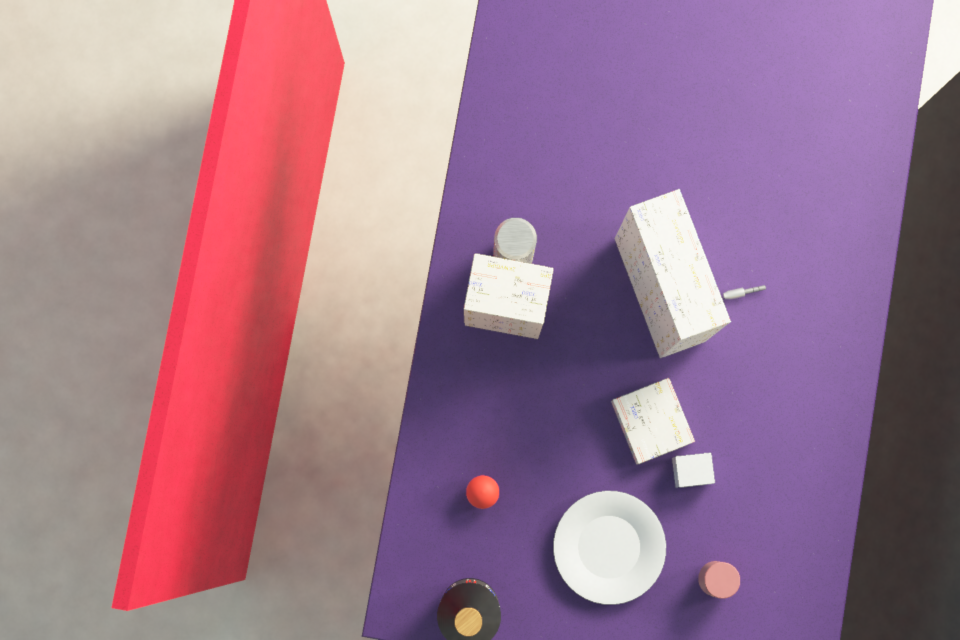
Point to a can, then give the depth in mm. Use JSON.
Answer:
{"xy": [515, 241], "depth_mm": 2015}

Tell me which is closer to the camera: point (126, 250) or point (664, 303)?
point (664, 303)

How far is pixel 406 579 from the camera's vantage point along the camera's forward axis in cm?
209.7

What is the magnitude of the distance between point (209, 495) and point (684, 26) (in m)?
0.981

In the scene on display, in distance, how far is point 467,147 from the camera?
2167mm

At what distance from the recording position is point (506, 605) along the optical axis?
6.866ft

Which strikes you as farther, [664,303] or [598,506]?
[598,506]

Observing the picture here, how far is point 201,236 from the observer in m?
2.037

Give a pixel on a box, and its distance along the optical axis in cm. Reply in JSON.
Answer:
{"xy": [507, 296], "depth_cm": 197.6}

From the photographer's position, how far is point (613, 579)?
209.2cm

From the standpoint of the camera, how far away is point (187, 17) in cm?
311.6

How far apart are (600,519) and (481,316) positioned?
0.320 metres

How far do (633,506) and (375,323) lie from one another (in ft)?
3.460

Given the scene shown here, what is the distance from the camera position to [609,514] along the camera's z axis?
6.897 ft

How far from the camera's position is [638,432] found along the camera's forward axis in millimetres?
2093

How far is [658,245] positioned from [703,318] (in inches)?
4.02

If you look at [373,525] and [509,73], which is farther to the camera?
[373,525]

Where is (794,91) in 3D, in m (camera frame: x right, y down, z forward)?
(0.424, -0.308, 2.177)

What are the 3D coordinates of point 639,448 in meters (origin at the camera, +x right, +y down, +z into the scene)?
(0.206, 0.166, 2.090)
